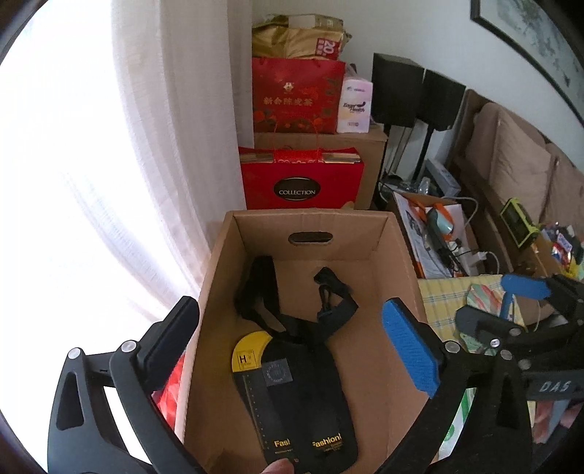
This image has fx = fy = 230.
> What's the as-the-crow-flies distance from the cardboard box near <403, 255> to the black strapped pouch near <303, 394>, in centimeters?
About 21.4 centimeters, straight-line.
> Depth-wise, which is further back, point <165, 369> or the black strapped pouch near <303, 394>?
I'd go with the black strapped pouch near <303, 394>.
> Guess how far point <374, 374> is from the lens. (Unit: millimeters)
I'd estimate 249 millimeters.
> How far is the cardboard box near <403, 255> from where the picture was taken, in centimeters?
About 24.9 centimeters.
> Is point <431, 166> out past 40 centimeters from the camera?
Yes.
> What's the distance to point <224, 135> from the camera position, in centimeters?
Looks like 32.7 centimeters.
